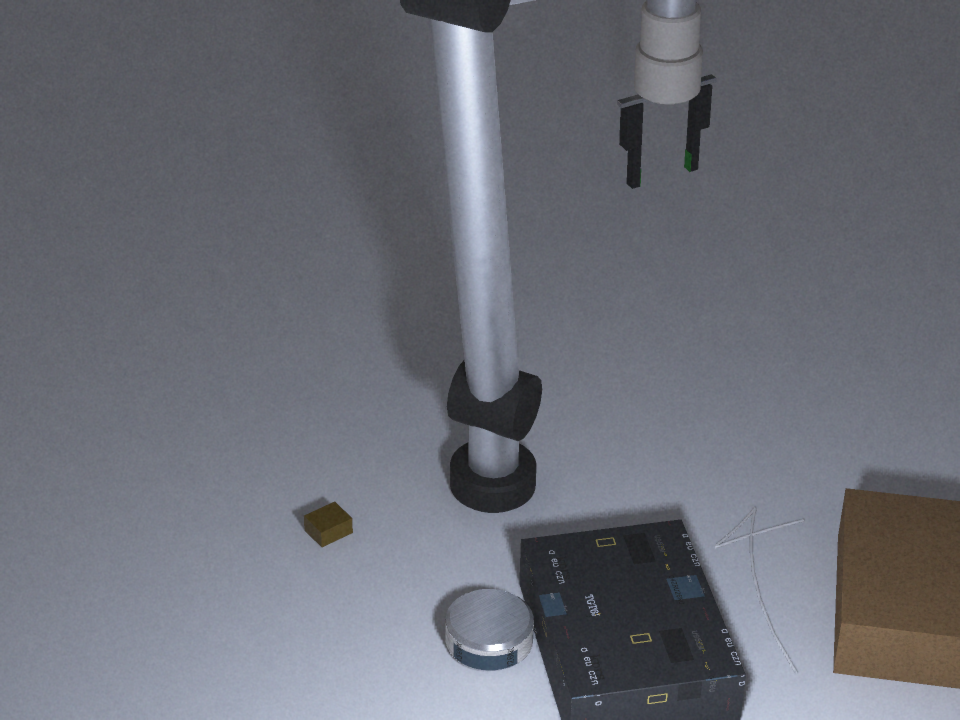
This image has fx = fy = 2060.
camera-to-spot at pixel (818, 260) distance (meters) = 2.5
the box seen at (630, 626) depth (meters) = 1.9
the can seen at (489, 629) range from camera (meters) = 2.0
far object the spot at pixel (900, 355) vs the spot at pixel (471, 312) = spot at pixel (900, 355)
